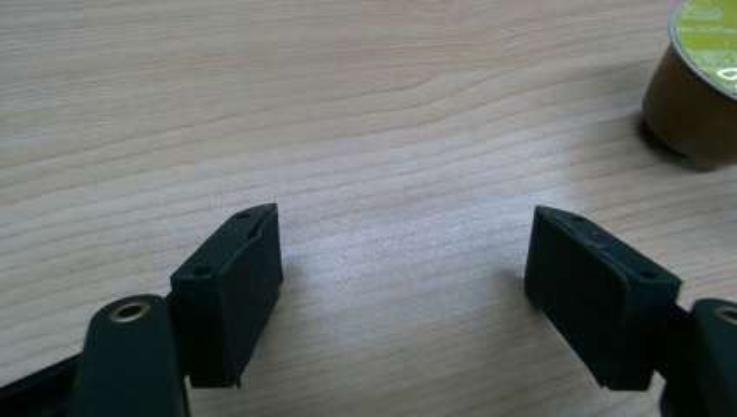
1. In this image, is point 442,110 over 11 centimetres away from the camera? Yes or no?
yes
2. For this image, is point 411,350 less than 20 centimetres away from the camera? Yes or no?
yes
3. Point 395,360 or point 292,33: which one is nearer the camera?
point 395,360
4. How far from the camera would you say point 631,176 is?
about 12.5 centimetres
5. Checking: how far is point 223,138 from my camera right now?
about 13.2 centimetres
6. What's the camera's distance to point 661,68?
about 11.7 centimetres
